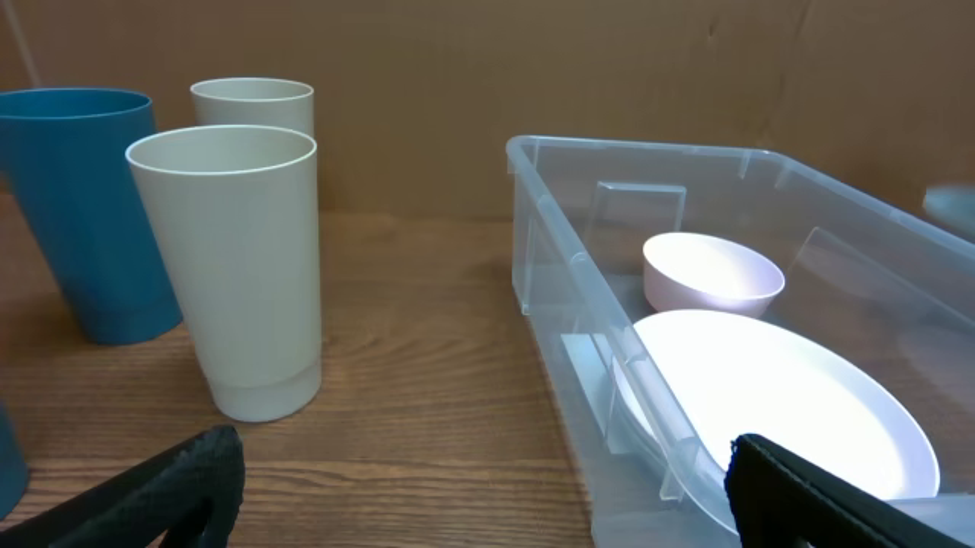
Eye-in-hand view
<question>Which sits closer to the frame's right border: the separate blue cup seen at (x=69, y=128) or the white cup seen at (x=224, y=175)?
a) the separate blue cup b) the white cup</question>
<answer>b)</answer>
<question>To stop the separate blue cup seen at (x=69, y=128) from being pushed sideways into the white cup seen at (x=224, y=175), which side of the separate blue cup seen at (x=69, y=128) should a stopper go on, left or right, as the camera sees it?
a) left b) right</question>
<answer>b)</answer>
